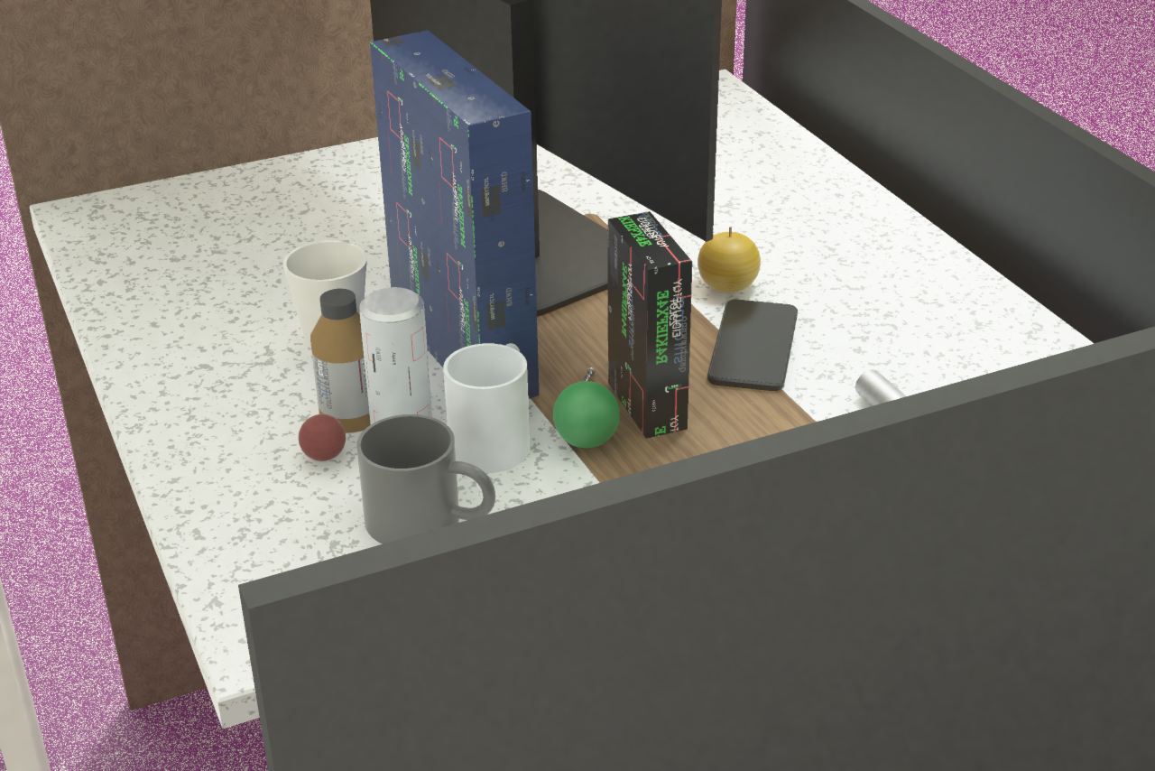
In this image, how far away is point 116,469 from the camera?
6.653 ft

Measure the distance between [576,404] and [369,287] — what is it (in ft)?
1.165

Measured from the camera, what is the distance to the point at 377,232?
1.752 m

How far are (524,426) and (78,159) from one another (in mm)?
705

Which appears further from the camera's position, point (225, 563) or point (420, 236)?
point (420, 236)

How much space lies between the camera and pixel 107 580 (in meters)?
2.105

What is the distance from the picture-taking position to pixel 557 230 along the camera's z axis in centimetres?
172.8

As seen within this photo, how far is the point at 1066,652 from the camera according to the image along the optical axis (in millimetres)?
1122

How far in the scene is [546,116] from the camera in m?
1.586

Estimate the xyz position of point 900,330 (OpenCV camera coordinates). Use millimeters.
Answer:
(306, -52, 1576)

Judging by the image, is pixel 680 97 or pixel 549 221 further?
pixel 549 221

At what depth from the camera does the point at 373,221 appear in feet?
5.813

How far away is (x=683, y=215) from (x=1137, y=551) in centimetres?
52.6

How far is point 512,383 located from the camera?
1.357 meters

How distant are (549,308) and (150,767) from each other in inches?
36.84

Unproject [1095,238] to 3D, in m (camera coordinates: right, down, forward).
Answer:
(0.488, -0.138, 1.572)

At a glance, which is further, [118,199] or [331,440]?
[118,199]
